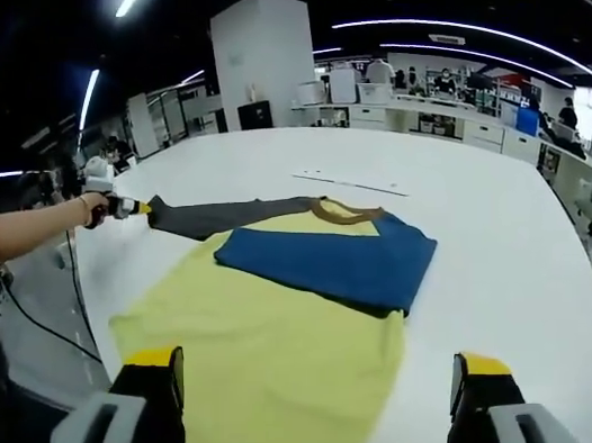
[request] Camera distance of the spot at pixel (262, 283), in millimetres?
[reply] 300 mm
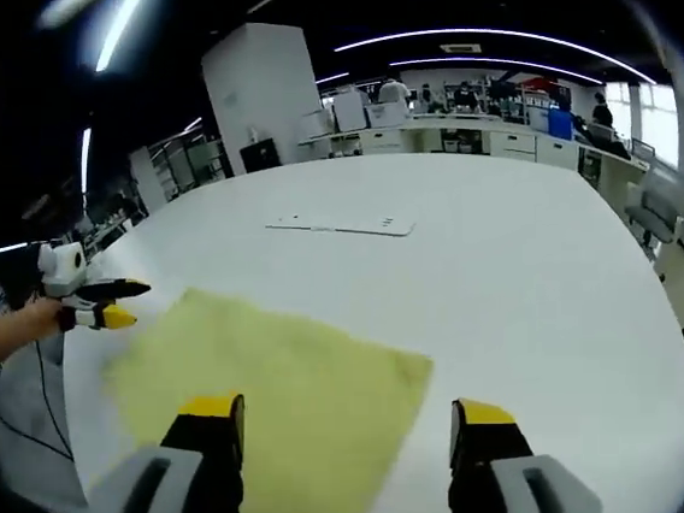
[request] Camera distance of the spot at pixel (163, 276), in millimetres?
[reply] 455 mm
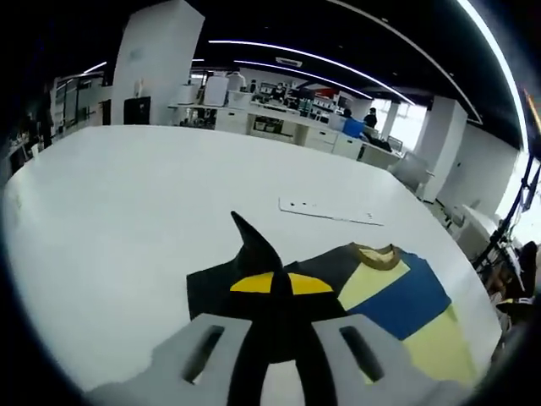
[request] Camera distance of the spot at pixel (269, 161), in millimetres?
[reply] 622 mm
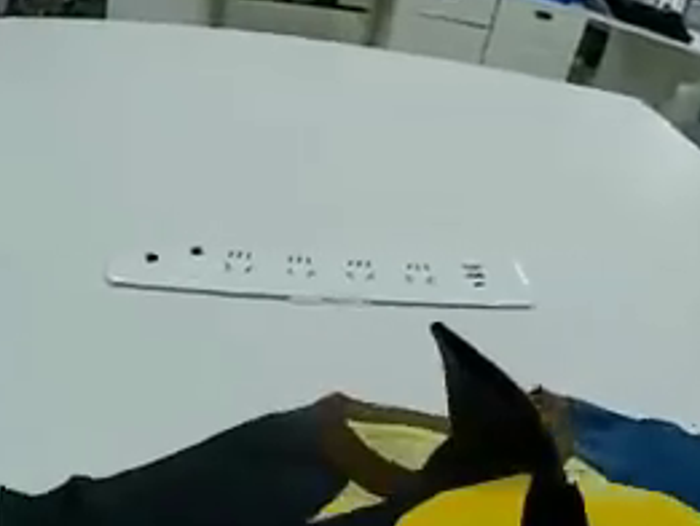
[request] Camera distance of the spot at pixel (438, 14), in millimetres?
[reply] 2070 mm
